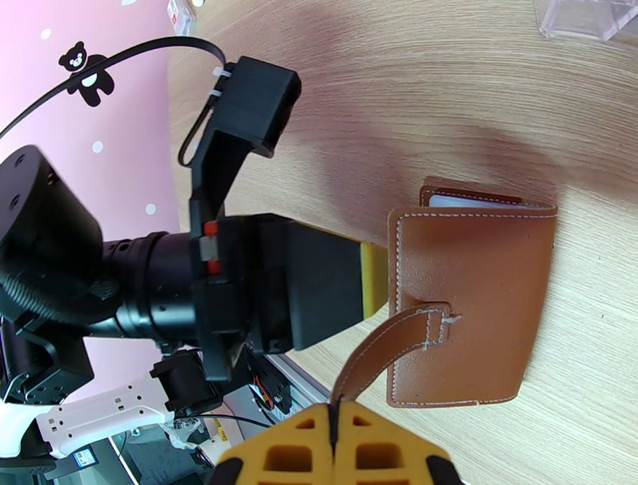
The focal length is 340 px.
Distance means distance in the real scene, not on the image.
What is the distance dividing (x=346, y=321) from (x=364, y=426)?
75 millimetres

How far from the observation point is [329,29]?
19.1 centimetres

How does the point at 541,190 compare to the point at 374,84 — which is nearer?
the point at 541,190

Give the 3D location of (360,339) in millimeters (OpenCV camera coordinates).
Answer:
(25, 70, 259)

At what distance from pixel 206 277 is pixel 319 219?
143 mm

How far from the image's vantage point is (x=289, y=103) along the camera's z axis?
0.505 ft

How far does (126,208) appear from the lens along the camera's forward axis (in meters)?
0.559

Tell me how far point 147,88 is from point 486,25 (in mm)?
606

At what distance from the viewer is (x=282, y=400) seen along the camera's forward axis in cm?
40.6

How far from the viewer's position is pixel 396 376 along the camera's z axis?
13.7 centimetres

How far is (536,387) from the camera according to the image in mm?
149

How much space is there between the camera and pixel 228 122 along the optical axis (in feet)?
0.469

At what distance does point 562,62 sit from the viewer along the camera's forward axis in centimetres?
9.8

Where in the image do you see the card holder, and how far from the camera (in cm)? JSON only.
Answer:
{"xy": [470, 304], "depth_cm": 12.3}

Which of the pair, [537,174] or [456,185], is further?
[456,185]

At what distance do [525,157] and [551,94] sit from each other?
34 millimetres

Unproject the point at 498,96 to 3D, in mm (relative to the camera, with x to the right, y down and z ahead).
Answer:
(79, -72, 129)

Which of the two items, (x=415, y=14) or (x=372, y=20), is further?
(x=372, y=20)
